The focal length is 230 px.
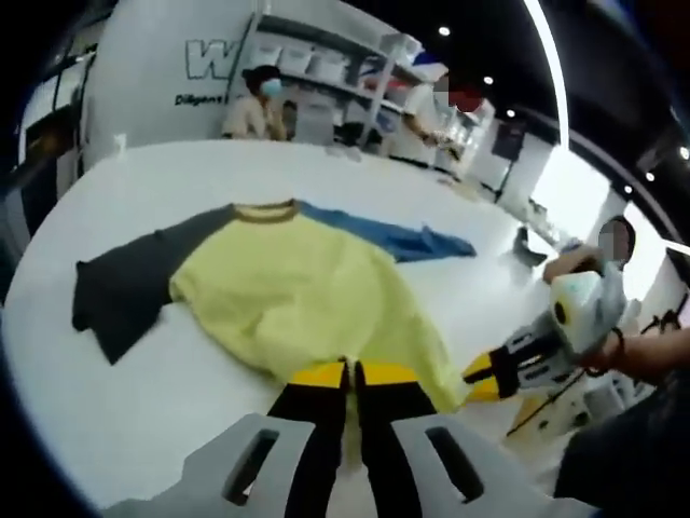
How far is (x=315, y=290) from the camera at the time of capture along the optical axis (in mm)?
267

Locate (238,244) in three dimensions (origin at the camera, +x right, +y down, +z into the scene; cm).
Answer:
(-15.4, -2.0, 29.1)

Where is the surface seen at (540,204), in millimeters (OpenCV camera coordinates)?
(3084, -881, 2674)

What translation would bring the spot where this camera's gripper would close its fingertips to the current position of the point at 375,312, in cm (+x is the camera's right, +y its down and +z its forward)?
(3.3, 1.3, 14.2)

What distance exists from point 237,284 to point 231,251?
6.4 centimetres

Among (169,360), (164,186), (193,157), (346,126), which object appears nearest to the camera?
(169,360)

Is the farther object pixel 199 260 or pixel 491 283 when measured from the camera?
pixel 491 283

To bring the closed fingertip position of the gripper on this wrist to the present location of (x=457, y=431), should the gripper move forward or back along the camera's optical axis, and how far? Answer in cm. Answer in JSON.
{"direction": "back", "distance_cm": 7.8}

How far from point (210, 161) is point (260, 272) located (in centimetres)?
50.3

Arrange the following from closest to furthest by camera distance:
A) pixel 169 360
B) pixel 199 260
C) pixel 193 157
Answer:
pixel 169 360, pixel 199 260, pixel 193 157

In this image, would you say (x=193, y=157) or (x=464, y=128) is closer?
(x=193, y=157)

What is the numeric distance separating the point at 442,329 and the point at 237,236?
315mm

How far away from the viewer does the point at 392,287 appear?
299mm

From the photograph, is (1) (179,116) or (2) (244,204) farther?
(1) (179,116)

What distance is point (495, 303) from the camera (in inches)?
14.62

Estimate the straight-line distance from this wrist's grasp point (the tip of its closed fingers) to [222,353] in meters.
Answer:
0.129

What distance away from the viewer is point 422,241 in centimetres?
45.1

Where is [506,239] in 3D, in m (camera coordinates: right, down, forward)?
(0.644, -0.083, 0.785)

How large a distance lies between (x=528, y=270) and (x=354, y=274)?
0.661m

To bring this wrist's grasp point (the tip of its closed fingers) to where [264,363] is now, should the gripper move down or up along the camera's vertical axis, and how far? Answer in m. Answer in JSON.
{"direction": "down", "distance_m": 0.037}

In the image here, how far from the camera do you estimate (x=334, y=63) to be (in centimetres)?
163.9

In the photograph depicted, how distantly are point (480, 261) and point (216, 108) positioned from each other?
2.630 meters

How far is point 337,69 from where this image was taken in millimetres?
1698

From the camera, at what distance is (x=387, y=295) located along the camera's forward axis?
0.954ft

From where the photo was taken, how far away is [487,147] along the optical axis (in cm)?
383.7

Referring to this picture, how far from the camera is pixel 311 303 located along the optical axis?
24.8 cm

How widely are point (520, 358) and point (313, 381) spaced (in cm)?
22.1
